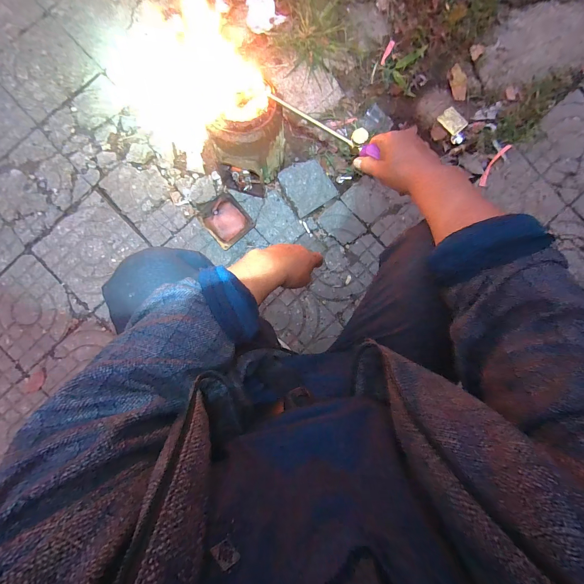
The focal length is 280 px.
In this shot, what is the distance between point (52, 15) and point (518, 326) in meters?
1.377

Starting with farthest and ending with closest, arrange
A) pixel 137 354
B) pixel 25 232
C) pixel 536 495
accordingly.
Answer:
pixel 25 232, pixel 137 354, pixel 536 495

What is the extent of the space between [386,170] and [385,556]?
43.4cm

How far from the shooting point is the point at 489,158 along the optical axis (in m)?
0.837

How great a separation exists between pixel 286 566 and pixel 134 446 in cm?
13.3

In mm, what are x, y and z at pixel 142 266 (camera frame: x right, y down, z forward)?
(-198, -34, 365)

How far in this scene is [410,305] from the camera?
1.329 feet

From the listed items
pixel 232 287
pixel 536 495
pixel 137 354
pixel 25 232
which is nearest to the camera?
pixel 536 495

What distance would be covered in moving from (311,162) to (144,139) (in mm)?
484

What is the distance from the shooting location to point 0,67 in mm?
797

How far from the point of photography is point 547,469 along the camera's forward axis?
155mm

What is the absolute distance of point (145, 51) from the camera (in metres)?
0.820

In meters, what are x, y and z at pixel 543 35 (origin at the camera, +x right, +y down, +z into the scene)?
(0.773, -0.788, 0.847)

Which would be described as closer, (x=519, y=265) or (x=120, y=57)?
(x=519, y=265)

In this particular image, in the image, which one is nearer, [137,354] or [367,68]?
[137,354]

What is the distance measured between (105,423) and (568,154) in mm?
1263

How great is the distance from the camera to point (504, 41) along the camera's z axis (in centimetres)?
84.7

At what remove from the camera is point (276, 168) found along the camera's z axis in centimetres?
73.1

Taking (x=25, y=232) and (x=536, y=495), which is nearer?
(x=536, y=495)

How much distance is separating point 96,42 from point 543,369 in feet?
4.174

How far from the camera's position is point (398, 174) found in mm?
402

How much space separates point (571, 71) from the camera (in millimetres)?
838

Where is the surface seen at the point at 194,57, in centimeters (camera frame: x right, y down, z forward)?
(-29.0, -69.9, 82.1)
